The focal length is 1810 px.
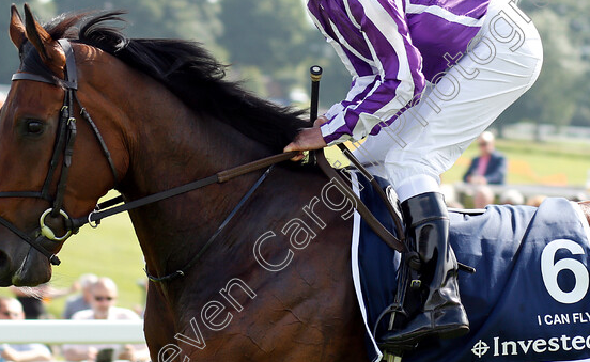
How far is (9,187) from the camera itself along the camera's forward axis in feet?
18.3

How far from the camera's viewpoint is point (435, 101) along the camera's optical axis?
20.2 feet

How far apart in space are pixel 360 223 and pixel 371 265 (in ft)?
0.69

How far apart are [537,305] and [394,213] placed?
547mm

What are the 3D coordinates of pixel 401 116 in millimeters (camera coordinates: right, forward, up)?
(372, 6346, 224)

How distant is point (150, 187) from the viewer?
598 centimetres

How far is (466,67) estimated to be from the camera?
618 centimetres

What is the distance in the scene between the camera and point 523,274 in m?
5.90

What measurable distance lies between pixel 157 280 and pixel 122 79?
0.67 m

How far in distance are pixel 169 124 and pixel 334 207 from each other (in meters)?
0.61

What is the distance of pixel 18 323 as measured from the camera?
8139 millimetres

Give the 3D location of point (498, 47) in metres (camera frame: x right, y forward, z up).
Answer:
(0.69, 6.19, 0.46)

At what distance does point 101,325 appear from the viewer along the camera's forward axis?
8488mm

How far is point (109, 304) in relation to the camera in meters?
10.6

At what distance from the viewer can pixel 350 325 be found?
18.8ft

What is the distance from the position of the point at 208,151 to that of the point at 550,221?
118 cm

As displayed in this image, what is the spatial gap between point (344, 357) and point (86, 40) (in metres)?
1.42

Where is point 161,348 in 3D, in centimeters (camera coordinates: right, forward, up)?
(-43, 591, -55)
